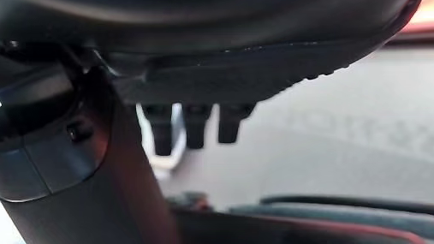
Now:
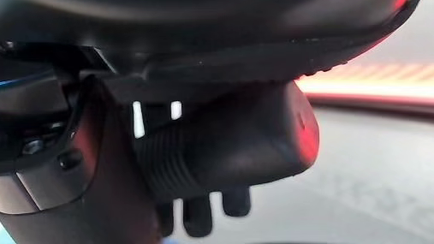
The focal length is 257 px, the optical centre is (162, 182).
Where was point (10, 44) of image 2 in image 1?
on the gripper
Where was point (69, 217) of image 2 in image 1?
on the gripper
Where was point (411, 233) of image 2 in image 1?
[425, 162]
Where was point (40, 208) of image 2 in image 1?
on the gripper
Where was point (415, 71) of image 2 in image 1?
out of view
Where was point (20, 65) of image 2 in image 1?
on the gripper
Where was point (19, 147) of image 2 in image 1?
on the gripper
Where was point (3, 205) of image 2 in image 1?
on the gripper
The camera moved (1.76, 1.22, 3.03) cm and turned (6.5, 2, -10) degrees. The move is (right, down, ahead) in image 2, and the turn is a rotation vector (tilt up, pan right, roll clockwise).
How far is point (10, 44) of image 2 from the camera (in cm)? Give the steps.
In image 1: it moves with the camera, so can't triangulate
Depth ≈ 5.7 cm
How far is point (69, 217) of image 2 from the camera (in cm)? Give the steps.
In image 1: it moves with the camera, so can't triangulate
Depth ≈ 6.6 cm
